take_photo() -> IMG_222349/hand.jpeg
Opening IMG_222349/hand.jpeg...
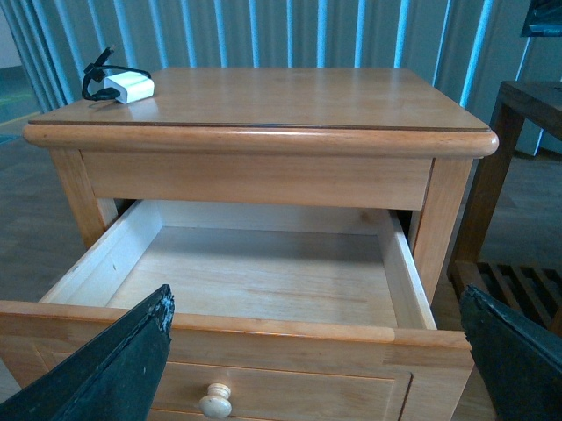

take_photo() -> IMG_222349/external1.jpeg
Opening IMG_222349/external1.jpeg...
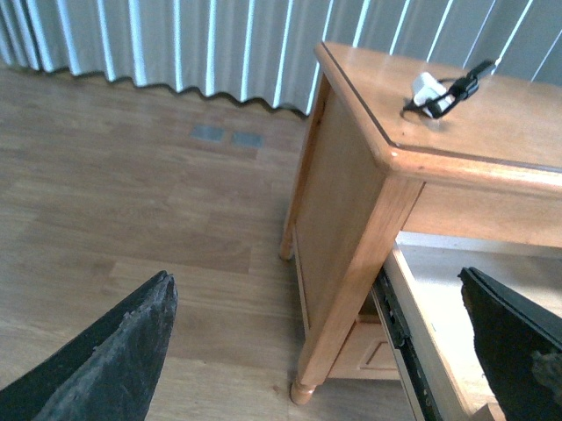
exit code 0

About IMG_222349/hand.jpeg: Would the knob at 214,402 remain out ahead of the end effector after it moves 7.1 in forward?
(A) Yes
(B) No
(B)
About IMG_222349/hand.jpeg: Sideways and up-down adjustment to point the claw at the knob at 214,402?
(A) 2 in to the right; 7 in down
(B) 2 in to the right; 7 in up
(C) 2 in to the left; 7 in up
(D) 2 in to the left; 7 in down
(D)
